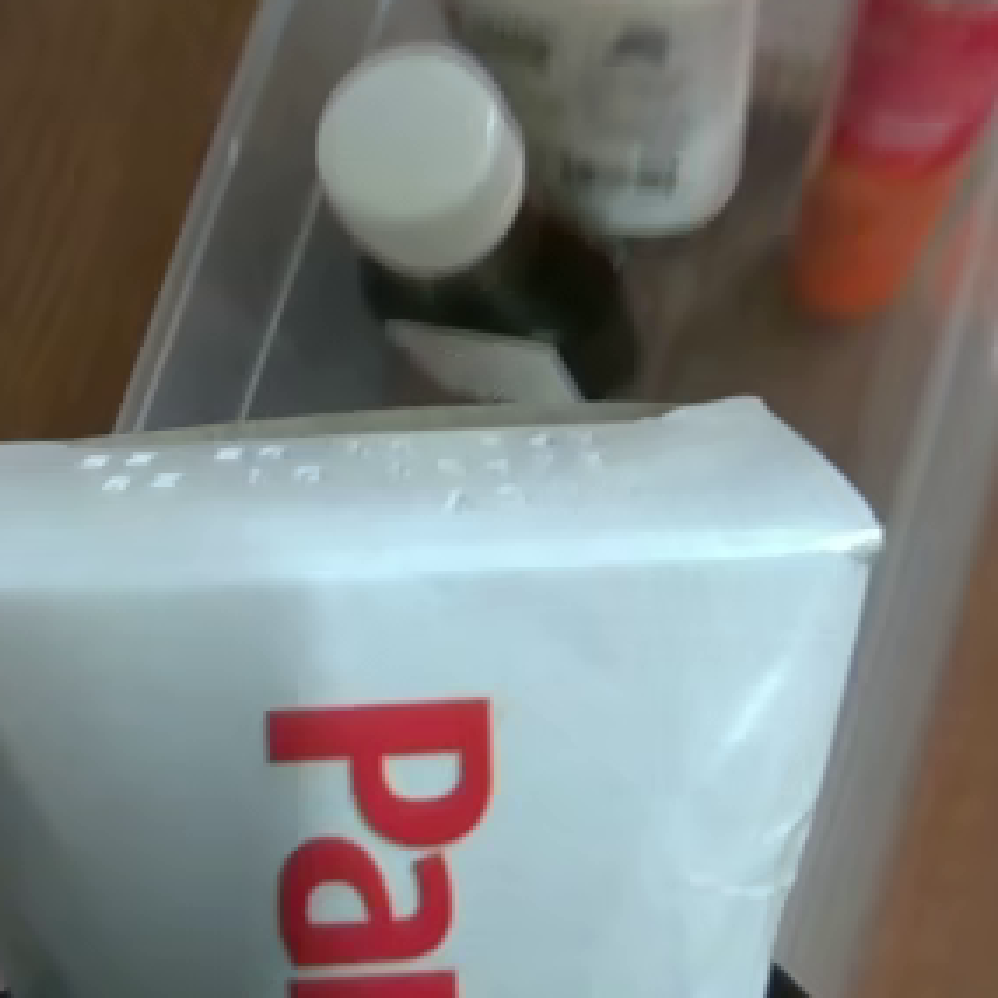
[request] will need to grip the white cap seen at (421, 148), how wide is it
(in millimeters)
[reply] 30 mm
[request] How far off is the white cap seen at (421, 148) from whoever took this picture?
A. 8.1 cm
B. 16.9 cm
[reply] B
